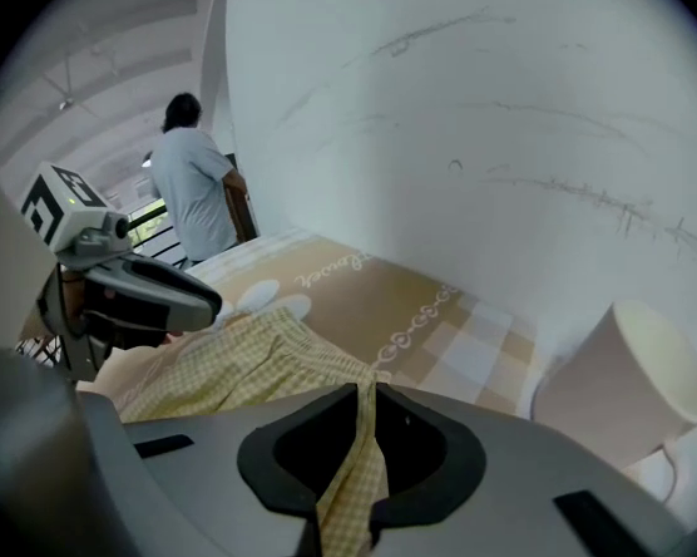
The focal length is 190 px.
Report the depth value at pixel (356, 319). 7.6 inches
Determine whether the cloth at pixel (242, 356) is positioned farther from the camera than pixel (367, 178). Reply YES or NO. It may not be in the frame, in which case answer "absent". NO
